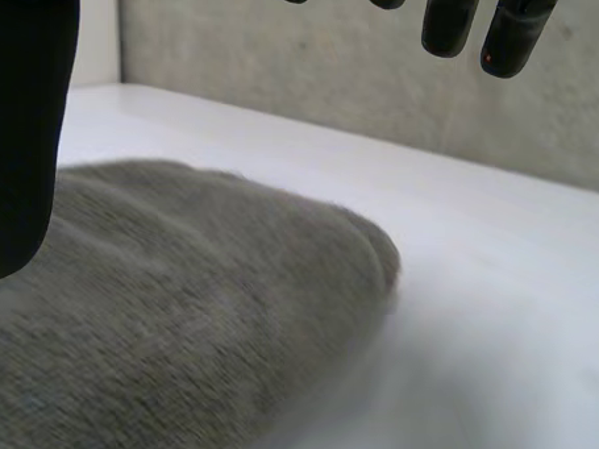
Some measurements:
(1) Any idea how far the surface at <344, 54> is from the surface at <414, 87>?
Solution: 0.101 m
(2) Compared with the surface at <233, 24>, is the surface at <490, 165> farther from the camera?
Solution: no
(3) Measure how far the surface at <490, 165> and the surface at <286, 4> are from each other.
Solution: 0.333 m
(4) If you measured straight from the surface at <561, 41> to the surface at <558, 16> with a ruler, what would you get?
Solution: 0.025 m
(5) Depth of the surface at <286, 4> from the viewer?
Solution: 0.675 m
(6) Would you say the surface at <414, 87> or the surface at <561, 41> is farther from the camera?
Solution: the surface at <414, 87>
